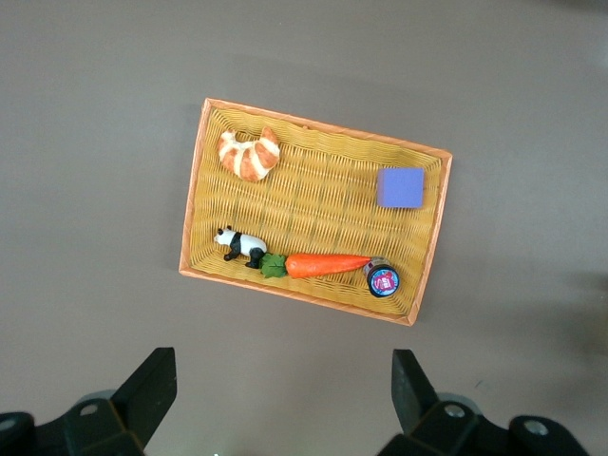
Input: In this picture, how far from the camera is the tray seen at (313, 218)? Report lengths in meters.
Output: 0.645
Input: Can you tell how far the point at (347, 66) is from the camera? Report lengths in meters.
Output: 0.621
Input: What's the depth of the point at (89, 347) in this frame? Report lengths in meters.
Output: 0.687
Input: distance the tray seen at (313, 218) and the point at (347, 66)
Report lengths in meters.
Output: 0.264
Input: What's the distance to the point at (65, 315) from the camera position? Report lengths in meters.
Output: 0.682
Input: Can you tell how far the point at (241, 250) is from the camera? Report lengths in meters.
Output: 0.626
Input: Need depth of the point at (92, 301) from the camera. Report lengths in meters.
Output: 0.678
